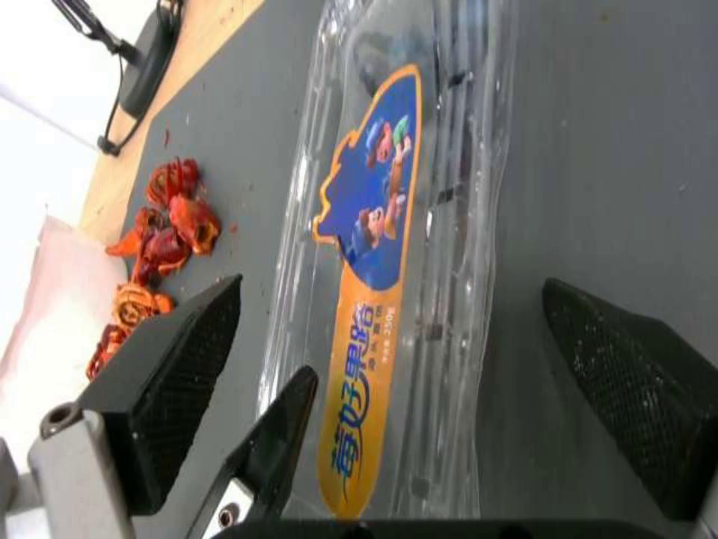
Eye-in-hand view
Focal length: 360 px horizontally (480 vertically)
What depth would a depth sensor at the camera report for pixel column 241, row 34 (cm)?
40.4

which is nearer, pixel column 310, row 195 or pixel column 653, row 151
pixel column 653, row 151

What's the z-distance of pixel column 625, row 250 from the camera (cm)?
12.0

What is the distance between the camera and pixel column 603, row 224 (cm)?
12.6

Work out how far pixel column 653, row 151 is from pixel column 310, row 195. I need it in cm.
17.5

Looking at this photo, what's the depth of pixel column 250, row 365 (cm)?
23.5

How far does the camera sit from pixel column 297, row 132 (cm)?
26.9

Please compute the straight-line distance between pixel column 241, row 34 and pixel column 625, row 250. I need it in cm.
40.9

